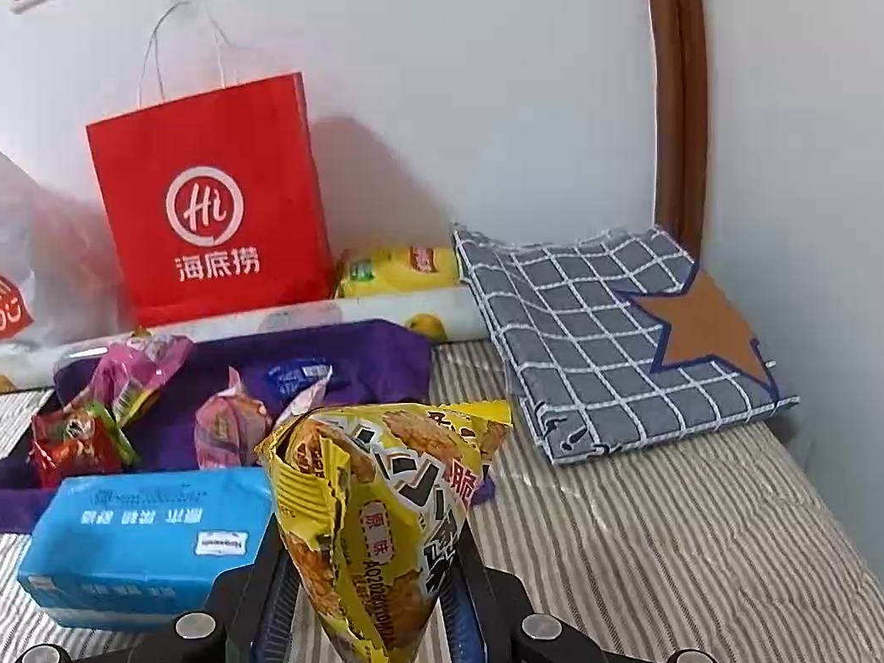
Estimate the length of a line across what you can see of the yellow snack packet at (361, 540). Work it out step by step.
True size ≈ 3.3 cm
Edges: (276, 506), (445, 574)
Size in the image = √((445 - 276)² + (574 - 506)²) = 182 px
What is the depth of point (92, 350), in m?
0.494
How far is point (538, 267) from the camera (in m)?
0.509
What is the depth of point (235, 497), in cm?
27.3
